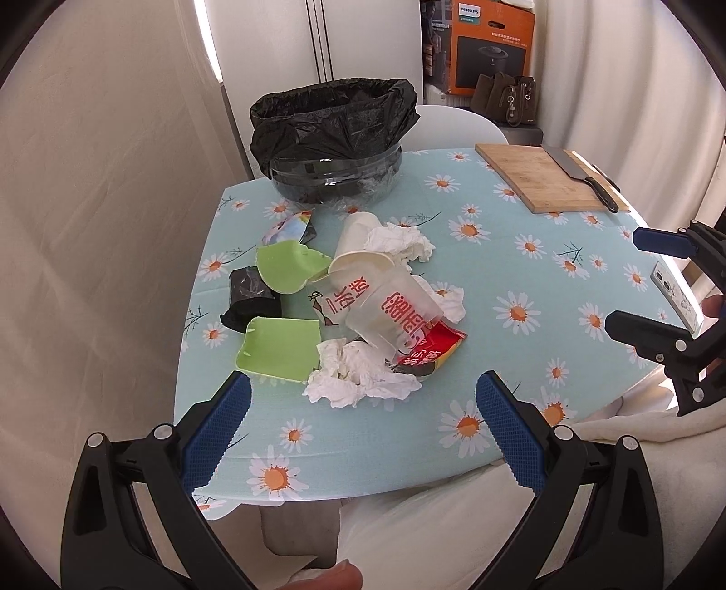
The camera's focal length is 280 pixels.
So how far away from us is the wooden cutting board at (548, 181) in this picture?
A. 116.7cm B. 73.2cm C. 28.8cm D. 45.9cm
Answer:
D. 45.9cm
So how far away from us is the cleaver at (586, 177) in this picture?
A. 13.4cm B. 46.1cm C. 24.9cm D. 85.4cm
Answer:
B. 46.1cm
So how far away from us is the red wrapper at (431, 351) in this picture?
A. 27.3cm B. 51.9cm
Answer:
A. 27.3cm
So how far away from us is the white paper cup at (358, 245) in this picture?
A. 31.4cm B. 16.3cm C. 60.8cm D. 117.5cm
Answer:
A. 31.4cm
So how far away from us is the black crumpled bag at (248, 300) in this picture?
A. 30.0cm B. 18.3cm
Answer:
A. 30.0cm
